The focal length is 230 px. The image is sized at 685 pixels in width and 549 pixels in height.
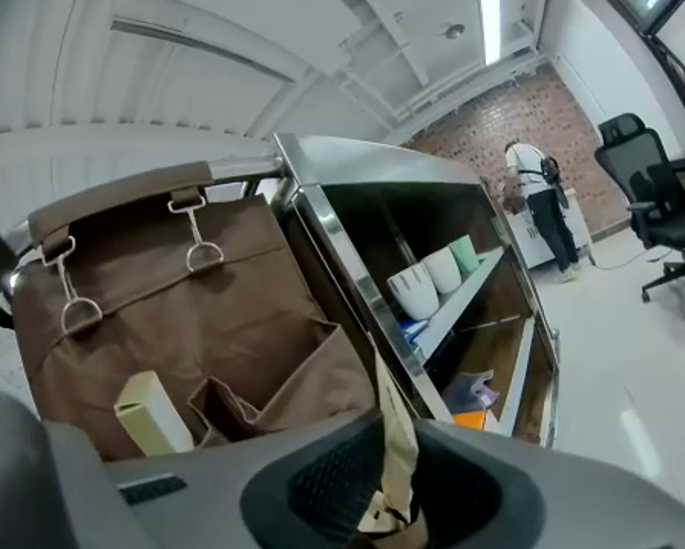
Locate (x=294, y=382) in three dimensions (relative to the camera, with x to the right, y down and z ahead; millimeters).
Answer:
(-32, 67, 139)

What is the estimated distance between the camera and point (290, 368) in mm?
202

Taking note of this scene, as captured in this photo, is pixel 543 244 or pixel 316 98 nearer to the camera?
pixel 543 244

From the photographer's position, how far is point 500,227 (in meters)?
0.697

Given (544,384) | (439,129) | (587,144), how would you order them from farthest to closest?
(439,129), (587,144), (544,384)

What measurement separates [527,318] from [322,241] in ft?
2.777

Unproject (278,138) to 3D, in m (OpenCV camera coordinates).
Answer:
(-0.075, -0.149, 0.246)

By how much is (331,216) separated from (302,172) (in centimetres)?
5.9

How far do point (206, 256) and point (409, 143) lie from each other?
3.641 m

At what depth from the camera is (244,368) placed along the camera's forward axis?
0.181 meters

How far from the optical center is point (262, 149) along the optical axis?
8.490 ft

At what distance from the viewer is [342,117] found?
277.8cm

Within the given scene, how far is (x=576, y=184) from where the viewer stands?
183.7cm

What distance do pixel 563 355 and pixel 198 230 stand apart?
152.3 centimetres

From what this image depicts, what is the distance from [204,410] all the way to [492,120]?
362.8 cm

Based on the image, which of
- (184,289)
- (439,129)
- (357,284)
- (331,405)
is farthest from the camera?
(439,129)

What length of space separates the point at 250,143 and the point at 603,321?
3.494m

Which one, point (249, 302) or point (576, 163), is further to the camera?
point (576, 163)

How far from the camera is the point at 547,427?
45.2 cm

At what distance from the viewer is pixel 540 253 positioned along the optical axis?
1990mm

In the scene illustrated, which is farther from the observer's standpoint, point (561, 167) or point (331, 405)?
point (561, 167)

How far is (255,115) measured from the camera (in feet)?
7.172

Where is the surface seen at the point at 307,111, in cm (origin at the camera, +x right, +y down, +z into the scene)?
(-46.7, -184.5, 243.8)
